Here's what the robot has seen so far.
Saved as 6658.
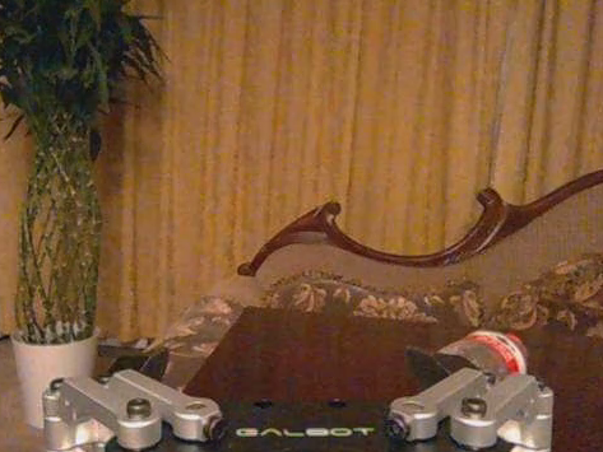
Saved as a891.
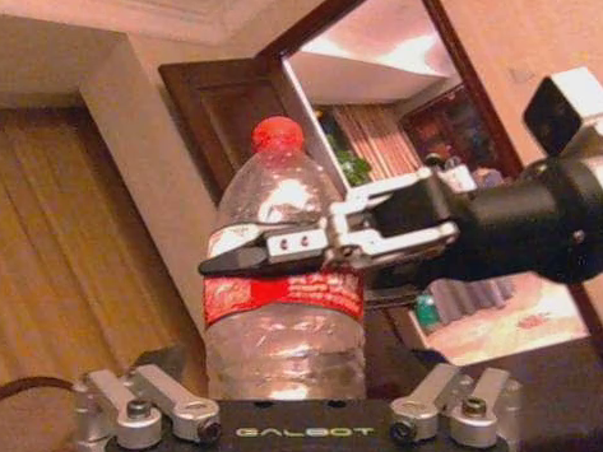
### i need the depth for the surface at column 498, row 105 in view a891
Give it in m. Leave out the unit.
1.93

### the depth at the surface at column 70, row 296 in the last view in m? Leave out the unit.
2.00

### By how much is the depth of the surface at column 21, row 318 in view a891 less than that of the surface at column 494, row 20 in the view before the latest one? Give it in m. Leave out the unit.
0.46

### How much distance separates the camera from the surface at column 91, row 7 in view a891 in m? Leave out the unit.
1.85

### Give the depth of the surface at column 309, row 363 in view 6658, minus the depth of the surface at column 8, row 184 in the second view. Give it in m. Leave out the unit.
-1.47

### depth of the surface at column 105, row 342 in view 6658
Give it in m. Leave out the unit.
2.55

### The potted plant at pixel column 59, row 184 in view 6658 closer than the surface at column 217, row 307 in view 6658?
no

